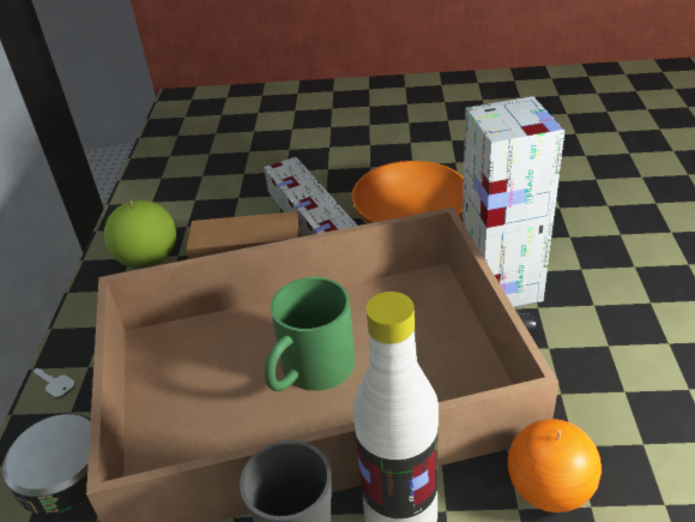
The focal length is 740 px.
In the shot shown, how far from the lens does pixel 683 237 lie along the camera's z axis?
0.849 meters

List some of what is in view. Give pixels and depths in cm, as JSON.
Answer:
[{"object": "can", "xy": [50, 465], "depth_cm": 62.8}, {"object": "mug", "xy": [310, 348], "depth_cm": 67.2}, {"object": "cup", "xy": [289, 491], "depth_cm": 57.6}, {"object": "box", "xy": [304, 198], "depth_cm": 89.7}]

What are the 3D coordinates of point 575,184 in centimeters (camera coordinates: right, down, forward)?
(29.5, -9.9, 94.6)

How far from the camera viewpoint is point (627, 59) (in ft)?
3.948

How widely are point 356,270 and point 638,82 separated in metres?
0.626

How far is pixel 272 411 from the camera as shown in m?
0.695

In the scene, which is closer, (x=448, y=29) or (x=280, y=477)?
(x=280, y=477)

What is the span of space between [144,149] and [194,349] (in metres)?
0.446

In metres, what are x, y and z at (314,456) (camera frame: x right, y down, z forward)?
(-0.024, 0.144, 0.544)

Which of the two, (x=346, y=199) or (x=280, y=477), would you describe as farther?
(x=346, y=199)

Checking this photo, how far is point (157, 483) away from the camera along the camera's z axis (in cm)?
56.6

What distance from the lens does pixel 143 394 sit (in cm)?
72.3

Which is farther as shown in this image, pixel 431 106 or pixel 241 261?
pixel 431 106

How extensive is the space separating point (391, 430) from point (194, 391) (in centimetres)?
28.9

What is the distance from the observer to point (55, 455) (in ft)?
2.083

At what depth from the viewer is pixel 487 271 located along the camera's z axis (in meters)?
0.715

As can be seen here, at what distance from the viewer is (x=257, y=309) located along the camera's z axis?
2.642 ft

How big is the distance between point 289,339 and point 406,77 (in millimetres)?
682
